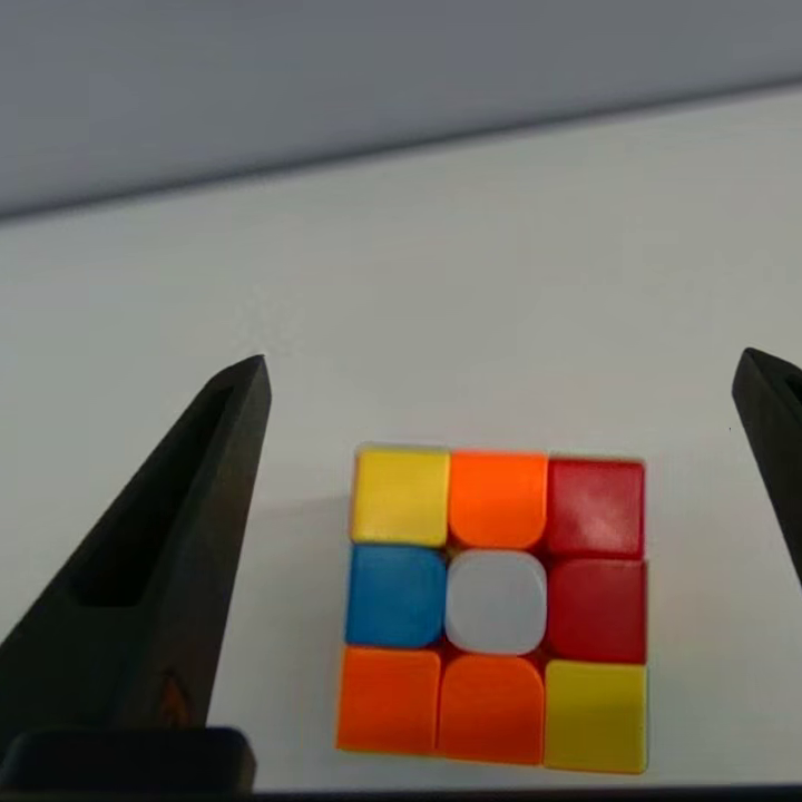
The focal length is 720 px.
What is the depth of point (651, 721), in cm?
18.7
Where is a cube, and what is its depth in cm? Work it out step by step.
Position in the image: (596, 692)
Edge pixels: (546, 715), (647, 717)
Size in the image = √((647 - 546)² + (717 - 715)²) = 101 px
Physical size ≈ 1.9 cm
Distance = focal length × physical size / size in the image = 720 × 1.9 / 101 = 13.5 cm
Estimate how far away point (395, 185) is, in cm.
22.9
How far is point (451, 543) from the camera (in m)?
0.14
